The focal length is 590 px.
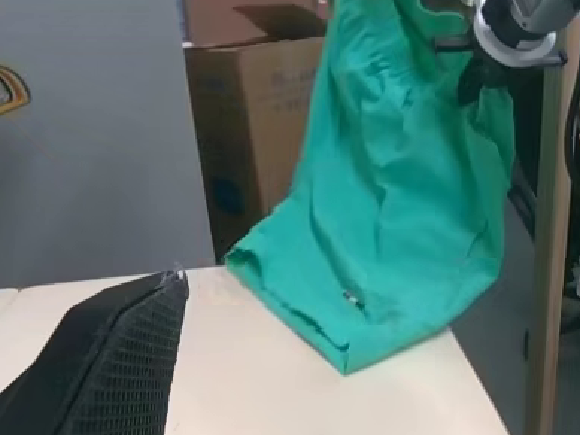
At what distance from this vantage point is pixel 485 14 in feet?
1.333

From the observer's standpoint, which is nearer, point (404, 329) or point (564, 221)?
point (404, 329)

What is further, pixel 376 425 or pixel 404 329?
pixel 404 329

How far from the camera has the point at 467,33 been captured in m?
0.434

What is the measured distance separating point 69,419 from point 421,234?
17.19 inches

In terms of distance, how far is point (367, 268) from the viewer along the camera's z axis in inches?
18.72

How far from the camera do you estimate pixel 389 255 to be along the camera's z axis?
47.9 cm

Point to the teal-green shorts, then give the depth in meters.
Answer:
(394,175), 0.484 meters

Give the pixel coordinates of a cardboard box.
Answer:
(257, 99)

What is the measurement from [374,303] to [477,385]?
109mm

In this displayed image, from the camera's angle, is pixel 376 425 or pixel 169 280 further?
pixel 376 425

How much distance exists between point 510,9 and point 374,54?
4.57 inches

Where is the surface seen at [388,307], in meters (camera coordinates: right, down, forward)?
(0.075, 0.069, 0.441)

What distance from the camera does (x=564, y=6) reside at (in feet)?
1.179

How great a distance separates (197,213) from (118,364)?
79.6cm

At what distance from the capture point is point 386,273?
1.550 feet

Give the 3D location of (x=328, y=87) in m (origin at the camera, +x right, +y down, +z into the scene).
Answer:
(0.033, -0.110, 0.498)

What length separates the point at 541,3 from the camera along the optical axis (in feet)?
1.197

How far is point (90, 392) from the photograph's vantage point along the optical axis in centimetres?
6.7
